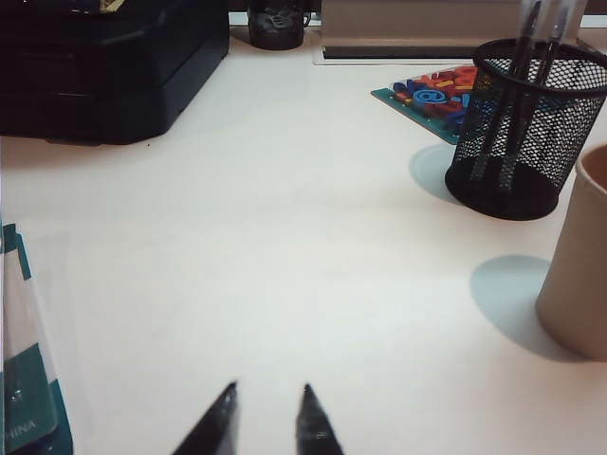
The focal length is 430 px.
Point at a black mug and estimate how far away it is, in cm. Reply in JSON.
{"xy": [277, 21], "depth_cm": 55.1}
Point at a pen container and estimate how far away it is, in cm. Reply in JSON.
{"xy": [525, 128], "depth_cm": 26.7}
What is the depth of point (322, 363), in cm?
21.9
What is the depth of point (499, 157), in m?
0.288
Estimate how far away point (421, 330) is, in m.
0.236
